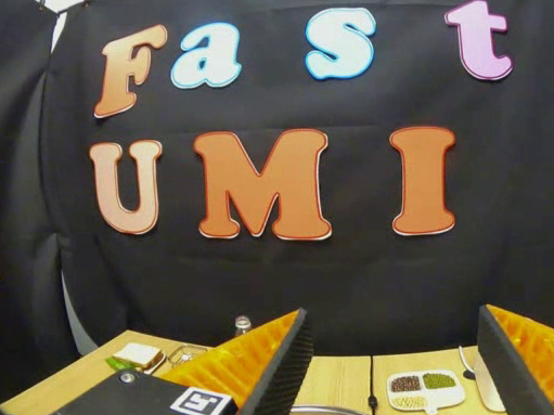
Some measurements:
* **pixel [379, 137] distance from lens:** 86cm.
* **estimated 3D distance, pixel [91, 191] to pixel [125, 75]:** 43cm.
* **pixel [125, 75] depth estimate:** 100cm.
